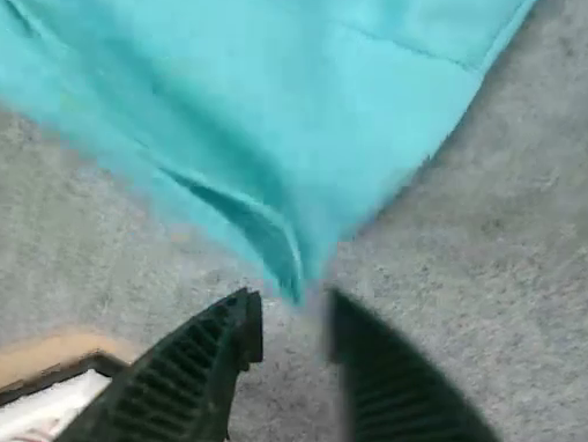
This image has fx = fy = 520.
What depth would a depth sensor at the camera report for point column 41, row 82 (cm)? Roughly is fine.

around 16 cm

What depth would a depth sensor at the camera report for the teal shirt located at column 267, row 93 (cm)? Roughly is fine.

around 16 cm

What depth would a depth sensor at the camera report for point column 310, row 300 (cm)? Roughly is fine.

around 19 cm

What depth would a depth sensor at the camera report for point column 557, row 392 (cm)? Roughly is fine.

around 20 cm

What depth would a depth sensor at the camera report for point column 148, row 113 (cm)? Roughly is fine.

around 16 cm

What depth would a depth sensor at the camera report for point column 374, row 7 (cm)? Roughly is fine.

around 15 cm

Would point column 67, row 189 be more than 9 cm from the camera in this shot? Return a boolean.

true

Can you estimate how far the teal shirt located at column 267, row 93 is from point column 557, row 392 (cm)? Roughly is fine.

around 16 cm

